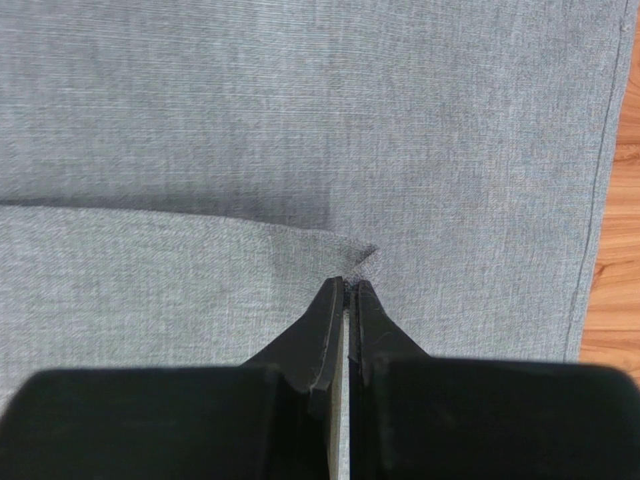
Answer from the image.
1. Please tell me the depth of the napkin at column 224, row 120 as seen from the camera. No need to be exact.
roughly 7 inches
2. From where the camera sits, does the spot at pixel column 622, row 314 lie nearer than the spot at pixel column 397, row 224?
nope
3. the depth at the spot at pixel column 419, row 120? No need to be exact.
roughly 8 inches
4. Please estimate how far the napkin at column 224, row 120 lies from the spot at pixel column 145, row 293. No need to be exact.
roughly 3 inches
